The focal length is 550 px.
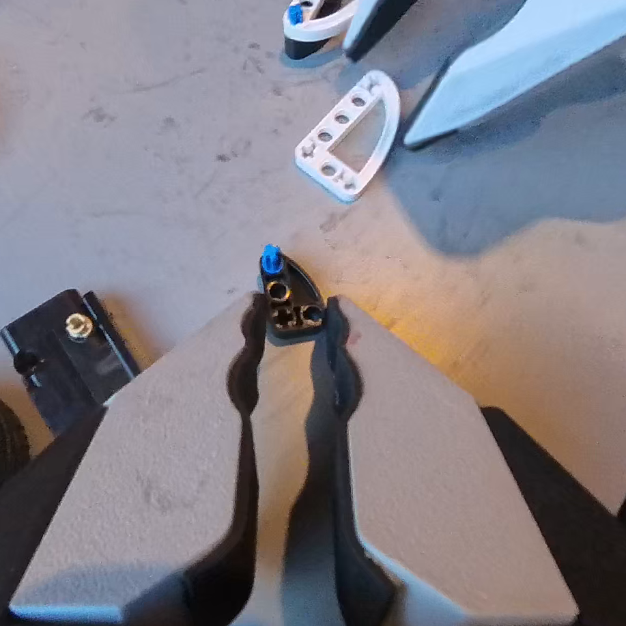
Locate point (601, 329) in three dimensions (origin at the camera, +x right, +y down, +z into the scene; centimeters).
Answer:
(8.1, 0.6, 15.6)

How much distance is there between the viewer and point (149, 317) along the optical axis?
0.505 feet

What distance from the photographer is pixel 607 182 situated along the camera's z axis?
170 millimetres

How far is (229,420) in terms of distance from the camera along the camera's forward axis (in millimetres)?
91

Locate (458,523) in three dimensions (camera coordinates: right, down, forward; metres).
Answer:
(0.020, 0.029, 0.073)

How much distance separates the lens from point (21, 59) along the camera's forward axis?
0.587 ft

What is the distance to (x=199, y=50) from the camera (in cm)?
18.2

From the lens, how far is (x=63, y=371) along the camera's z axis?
0.462 ft

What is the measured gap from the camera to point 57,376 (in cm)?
14.0

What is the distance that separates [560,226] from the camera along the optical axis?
166 millimetres

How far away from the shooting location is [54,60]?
17.9 centimetres

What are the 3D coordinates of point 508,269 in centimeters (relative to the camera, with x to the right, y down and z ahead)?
(5.6, -1.1, 16.1)
